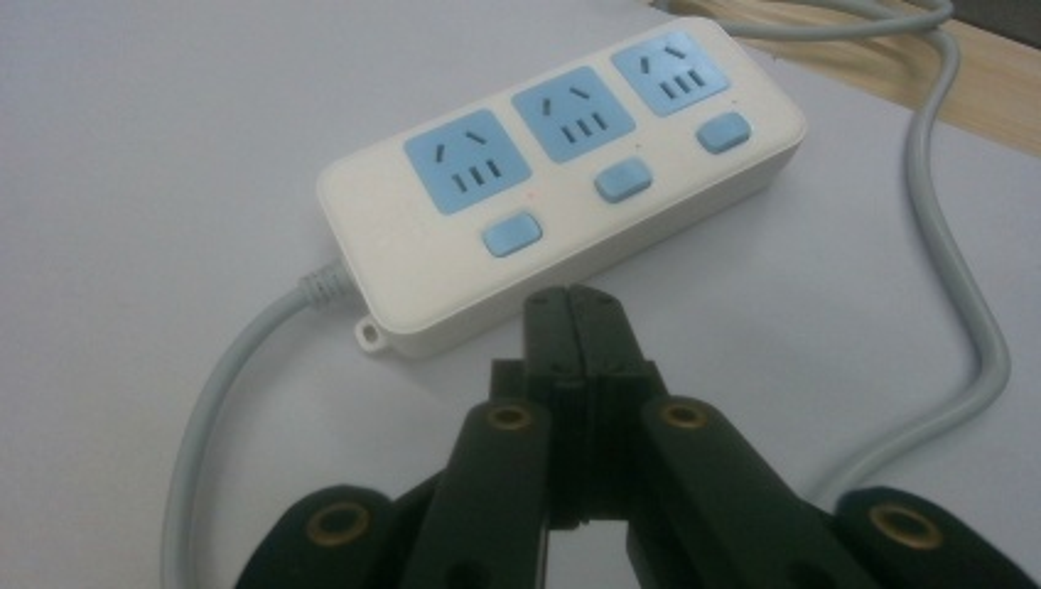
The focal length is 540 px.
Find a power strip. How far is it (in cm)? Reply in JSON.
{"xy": [499, 202], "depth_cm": 17.5}
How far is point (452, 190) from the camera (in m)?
0.18
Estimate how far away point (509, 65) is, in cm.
23.7
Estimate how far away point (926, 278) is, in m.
0.20
